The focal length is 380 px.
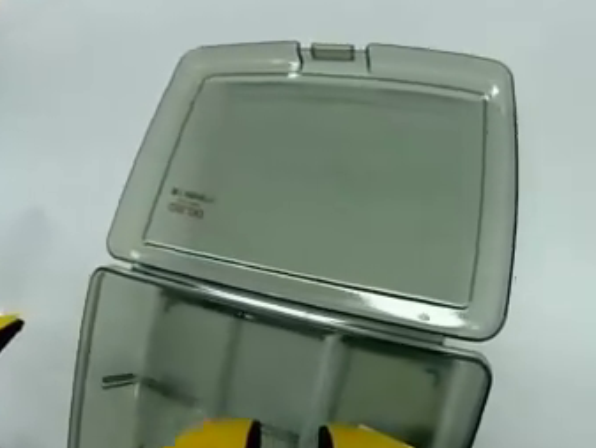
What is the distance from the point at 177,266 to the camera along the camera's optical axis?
0.146 m

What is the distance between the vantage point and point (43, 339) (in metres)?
0.205

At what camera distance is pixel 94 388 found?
0.472 feet

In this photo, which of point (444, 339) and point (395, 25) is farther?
point (395, 25)

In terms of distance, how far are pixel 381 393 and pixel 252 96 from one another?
14.6 cm

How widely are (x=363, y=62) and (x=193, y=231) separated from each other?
10.6cm

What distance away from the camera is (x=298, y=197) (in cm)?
15.0

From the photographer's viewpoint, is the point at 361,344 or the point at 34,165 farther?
the point at 34,165

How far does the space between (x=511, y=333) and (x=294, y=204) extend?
0.354 feet

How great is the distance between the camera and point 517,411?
12.7 centimetres

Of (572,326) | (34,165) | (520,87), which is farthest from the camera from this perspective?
(34,165)

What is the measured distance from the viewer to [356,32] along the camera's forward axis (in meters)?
0.194

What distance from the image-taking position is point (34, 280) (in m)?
0.219

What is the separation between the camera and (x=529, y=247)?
144 millimetres

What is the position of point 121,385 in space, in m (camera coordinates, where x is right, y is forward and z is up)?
(-0.090, 0.162, -0.080)

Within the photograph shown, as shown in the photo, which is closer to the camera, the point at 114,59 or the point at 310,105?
the point at 310,105

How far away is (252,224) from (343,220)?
0.122 feet

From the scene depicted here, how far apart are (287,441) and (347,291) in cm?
8.0

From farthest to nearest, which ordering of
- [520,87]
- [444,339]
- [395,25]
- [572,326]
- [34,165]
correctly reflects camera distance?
[34,165]
[395,25]
[520,87]
[572,326]
[444,339]

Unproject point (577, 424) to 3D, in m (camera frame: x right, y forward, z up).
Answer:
(0.127, 0.115, -0.086)

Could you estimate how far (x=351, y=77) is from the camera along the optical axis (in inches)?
6.26

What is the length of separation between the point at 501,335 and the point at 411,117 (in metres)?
0.099

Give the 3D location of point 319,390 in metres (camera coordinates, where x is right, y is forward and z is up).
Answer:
(0.010, 0.152, -0.072)
